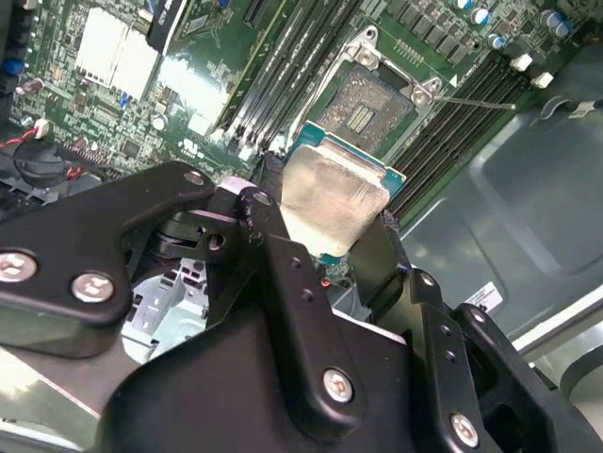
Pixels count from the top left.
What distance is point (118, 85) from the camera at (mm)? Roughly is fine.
250 mm
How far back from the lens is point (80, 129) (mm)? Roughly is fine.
275 mm
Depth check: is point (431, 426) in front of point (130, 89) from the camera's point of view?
yep
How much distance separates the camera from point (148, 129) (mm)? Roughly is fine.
274 mm
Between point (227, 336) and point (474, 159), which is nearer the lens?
point (227, 336)
